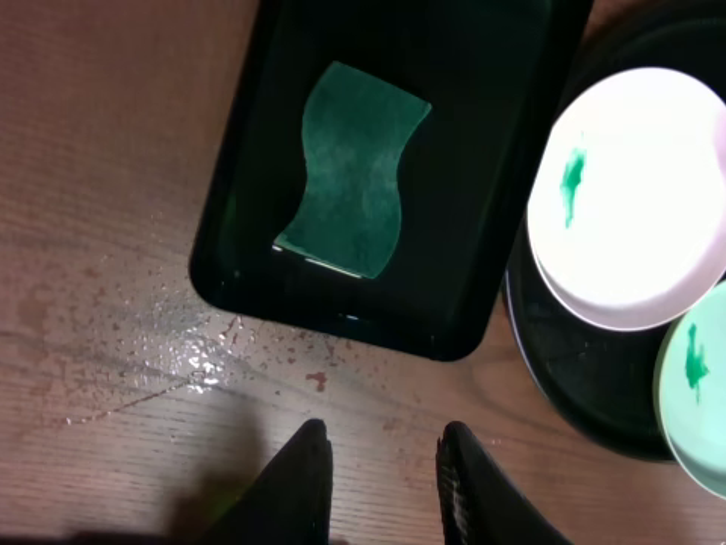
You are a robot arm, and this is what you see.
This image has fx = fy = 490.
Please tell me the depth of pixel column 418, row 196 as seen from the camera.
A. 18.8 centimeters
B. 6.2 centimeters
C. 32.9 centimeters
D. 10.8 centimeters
C
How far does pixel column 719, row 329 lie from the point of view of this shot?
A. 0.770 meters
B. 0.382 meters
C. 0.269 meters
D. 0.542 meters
B
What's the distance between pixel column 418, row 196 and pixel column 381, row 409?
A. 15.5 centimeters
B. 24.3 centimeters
A
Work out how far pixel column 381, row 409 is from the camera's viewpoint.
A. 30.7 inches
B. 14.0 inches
B
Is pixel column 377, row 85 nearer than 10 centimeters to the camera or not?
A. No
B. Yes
A
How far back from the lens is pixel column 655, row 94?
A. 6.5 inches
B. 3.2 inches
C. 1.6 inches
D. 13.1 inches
D
